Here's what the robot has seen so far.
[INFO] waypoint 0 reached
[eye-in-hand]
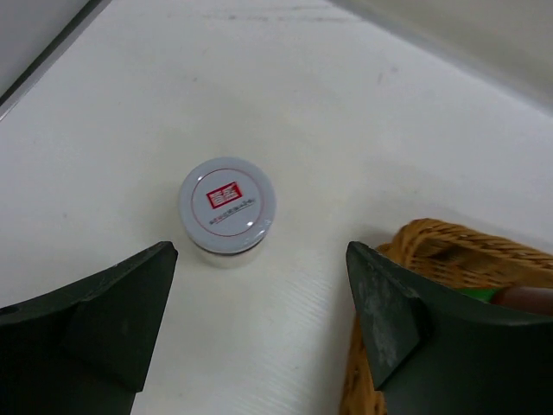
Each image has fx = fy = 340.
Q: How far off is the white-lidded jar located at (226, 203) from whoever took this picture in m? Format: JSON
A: {"estimate_m": 0.210}
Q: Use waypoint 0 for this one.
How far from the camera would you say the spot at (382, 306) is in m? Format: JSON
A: {"estimate_m": 0.101}
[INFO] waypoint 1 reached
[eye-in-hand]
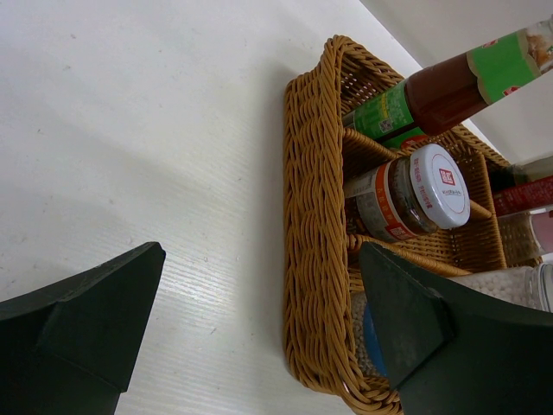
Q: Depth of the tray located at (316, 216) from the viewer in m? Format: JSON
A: {"estimate_m": 0.233}
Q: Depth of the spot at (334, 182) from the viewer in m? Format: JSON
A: {"estimate_m": 0.227}
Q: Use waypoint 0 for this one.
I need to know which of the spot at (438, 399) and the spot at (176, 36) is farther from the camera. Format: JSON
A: {"estimate": "spot at (176, 36)"}
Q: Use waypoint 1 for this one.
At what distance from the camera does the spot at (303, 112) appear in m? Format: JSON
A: {"estimate_m": 0.283}
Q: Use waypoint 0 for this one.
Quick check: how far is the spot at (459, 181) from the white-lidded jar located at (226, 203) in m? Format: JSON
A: {"estimate_m": 0.262}
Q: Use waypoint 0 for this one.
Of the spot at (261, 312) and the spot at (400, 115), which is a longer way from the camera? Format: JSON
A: {"estimate": "spot at (400, 115)"}
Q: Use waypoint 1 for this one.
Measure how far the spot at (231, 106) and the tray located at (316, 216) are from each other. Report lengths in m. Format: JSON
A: {"estimate_m": 0.117}
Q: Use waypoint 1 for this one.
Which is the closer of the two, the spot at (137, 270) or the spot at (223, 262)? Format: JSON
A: {"estimate": "spot at (137, 270)"}
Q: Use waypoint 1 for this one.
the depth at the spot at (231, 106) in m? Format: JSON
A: {"estimate_m": 0.273}
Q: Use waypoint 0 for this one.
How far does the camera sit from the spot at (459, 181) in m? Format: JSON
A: {"estimate_m": 0.346}
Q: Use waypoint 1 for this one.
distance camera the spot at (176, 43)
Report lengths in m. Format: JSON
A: {"estimate_m": 0.258}
